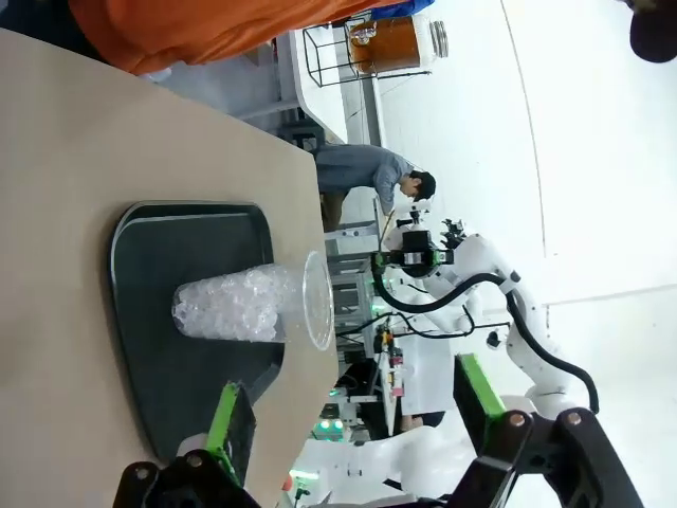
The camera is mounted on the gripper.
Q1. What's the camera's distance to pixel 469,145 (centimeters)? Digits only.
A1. 396

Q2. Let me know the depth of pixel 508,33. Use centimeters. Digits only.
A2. 356

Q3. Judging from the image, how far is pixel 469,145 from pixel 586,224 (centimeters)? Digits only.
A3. 168

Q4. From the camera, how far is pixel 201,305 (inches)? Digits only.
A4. 13

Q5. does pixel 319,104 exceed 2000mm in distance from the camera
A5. nope

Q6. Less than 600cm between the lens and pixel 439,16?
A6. yep

